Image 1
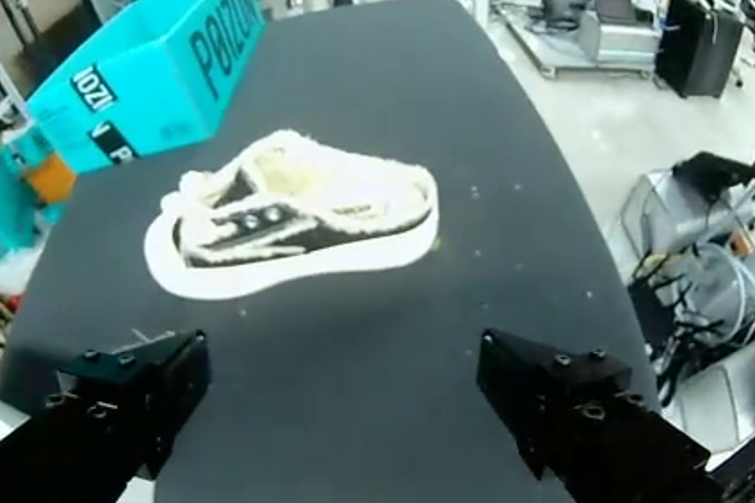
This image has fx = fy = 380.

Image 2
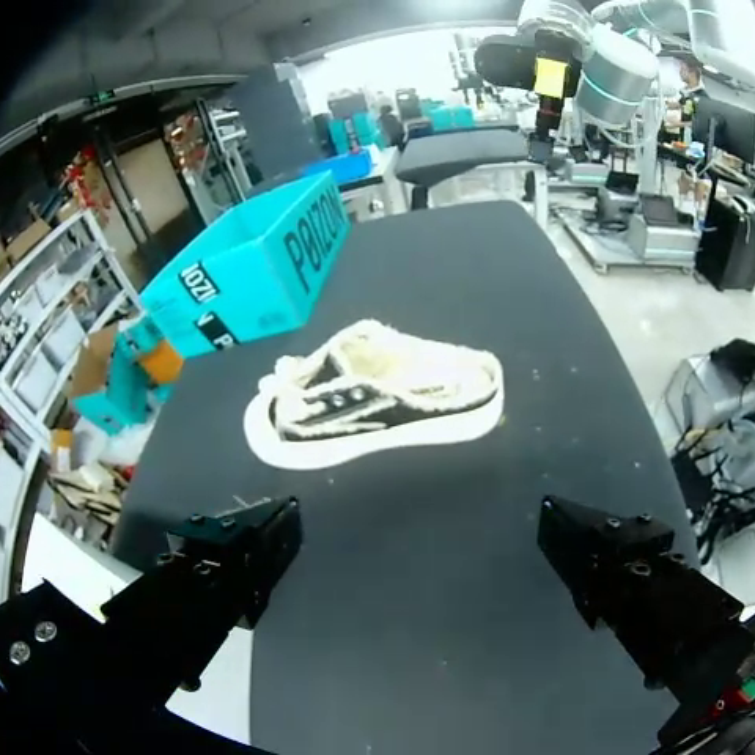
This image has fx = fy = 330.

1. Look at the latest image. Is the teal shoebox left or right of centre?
Left
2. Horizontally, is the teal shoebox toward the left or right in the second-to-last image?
Left
